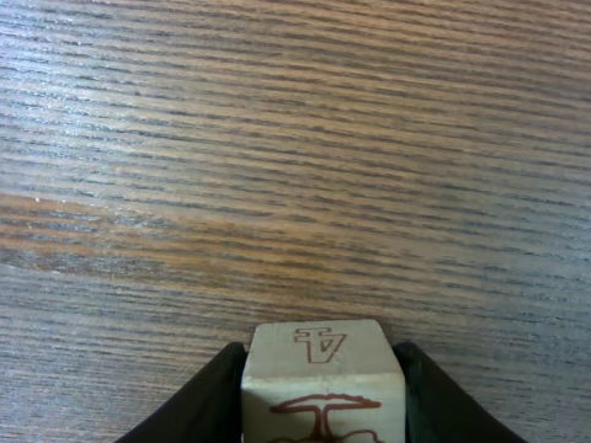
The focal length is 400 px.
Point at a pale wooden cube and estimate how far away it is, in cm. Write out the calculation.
Position in the image: (321, 379)
Opposite edges: (241, 381), (404, 381)
Apparent size = 404 - 241 = 163 px
Physical size ~ 3.0 cm
Distance from the camera = focal length * physical size / apparent size = 400 * 3.0 / 163 = 7.4 cm
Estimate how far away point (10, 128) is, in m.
0.094
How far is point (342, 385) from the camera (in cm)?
7.4
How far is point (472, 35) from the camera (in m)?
0.096
